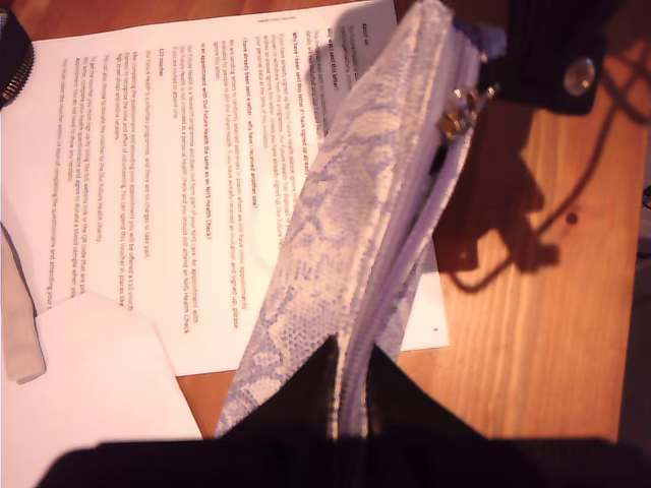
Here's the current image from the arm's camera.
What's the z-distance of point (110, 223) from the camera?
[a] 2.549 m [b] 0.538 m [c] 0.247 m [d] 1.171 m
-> c
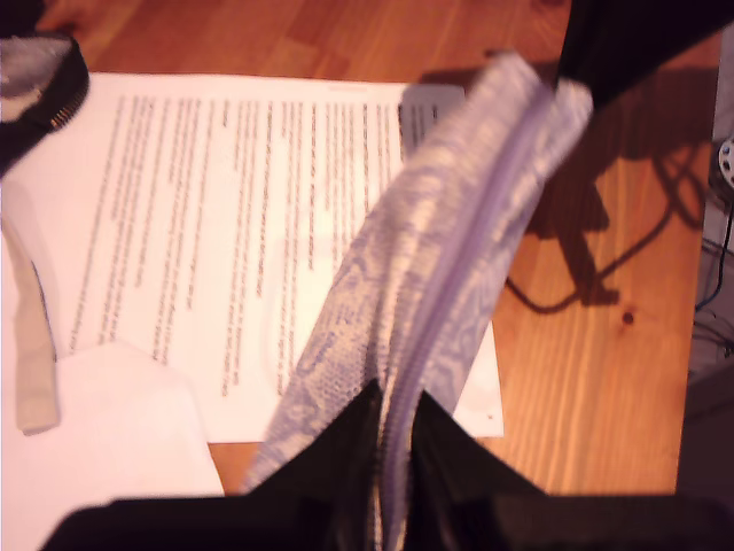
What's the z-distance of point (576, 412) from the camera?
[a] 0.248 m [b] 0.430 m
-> a
